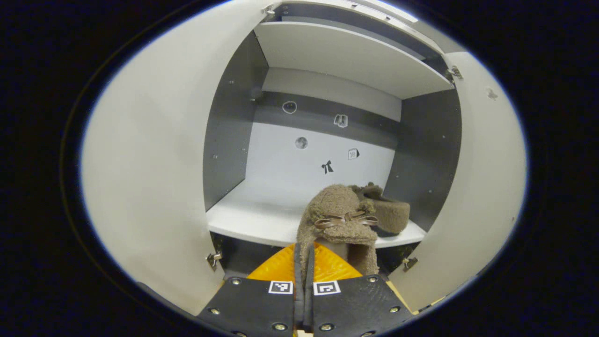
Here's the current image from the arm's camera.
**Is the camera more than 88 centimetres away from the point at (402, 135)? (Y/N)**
N

